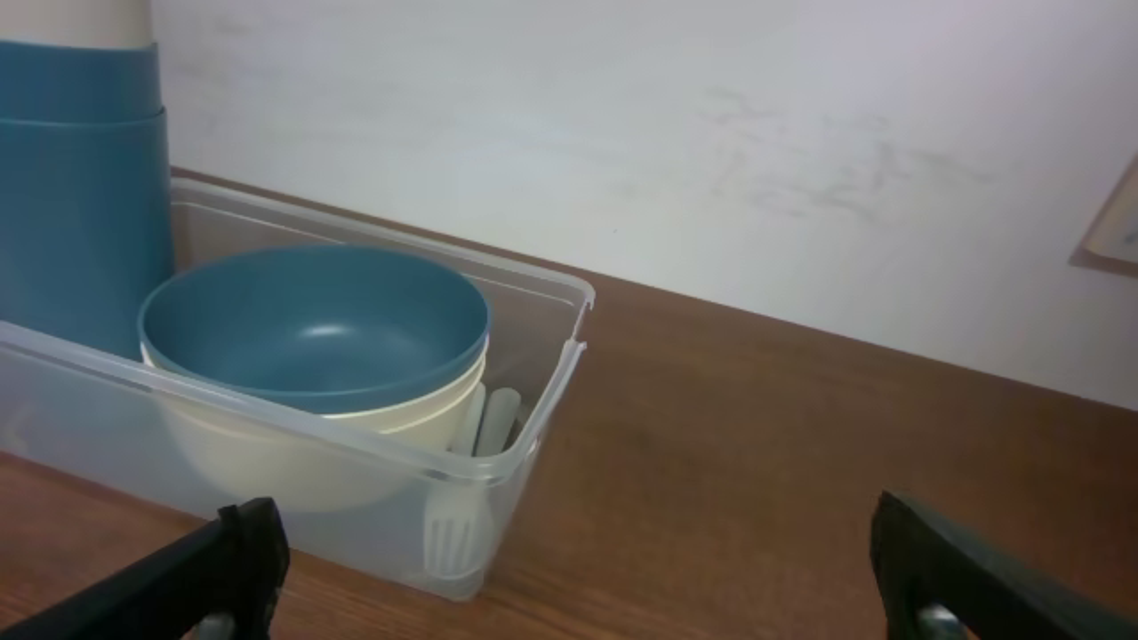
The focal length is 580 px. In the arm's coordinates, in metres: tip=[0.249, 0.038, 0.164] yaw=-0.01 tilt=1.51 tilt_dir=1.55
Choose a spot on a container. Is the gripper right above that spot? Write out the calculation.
Container: pixel (84, 399)
Going straight down, the gripper lands: below the picture
Gap right in the picture ~ -0.194 m
Gap up in the picture ~ 0.133 m
Picture right, in the arm's axes = (cos(yaw), sin(yaw)) = (cos(-0.01), sin(-0.01)) = (1.000, -0.010)
Picture up, in the arm's axes = (-sin(yaw), cos(yaw)) = (0.010, 1.000)
Move = gap right * picture right + gap up * picture up = -0.194 * (1.000, -0.010) + 0.133 * (0.010, 1.000) = (-0.193, 0.135) m
New position = tip + move = (0.249, 0.038) + (-0.193, 0.135) = (0.056, 0.173) m
Length of the move = sqrt((-0.193)**2 + 0.135**2) = 0.236 m
Lined up (within 0.02 m)? 0.236 >= 0.02, so no
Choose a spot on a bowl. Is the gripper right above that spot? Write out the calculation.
Bowl: pixel (333, 329)
Going straight down, the gripper lands: below the picture
Gap right in the picture ~ -0.132 m
Gap up in the picture ~ 0.257 m
Picture right, in the arm's axes = (cos(yaw), sin(yaw)) = (cos(-0.01), sin(-0.01)) = (1.000, -0.010)
Picture up, in the arm's axes = (-sin(yaw), cos(yaw)) = (0.010, 1.000)
Move = gap right * picture right + gap up * picture up = -0.132 * (1.000, -0.010) + 0.257 * (0.010, 1.000) = (-0.129, 0.258) m
New position = tip + move = (0.249, 0.038) + (-0.129, 0.258) = (0.120, 0.296) m
Length of the move = sqrt((-0.129)**2 + 0.258**2) = 0.288 m
Lined up (within 0.02 m)? 0.288 >= 0.02, so no
